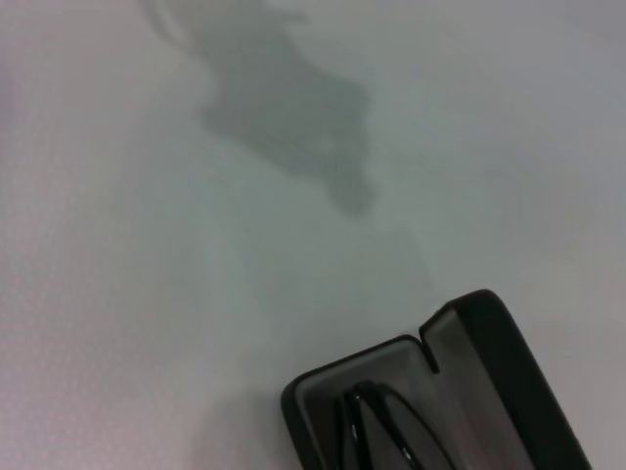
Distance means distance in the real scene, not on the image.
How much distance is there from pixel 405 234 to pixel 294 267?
0.208 feet

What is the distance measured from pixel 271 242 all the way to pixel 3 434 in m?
0.12

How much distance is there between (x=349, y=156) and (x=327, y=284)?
7.0 centimetres

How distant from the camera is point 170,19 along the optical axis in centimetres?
29.0

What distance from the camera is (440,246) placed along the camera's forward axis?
0.998 feet

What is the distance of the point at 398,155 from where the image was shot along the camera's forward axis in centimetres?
31.1

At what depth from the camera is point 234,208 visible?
0.27m

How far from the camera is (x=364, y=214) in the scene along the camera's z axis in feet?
0.95

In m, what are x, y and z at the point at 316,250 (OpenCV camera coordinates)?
(-0.002, 0.006, 0.274)

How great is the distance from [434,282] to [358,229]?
0.157 ft

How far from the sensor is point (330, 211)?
282mm

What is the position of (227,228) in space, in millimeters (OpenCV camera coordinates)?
(-41, -4, 263)

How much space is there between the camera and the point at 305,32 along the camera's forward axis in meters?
0.32

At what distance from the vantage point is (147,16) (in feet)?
0.94

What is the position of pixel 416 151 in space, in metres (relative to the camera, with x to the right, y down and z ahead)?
(0.052, -0.046, 0.317)

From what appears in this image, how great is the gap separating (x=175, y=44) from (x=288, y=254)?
116 mm

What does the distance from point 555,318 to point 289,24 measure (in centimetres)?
21.3

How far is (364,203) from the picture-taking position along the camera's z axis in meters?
0.29
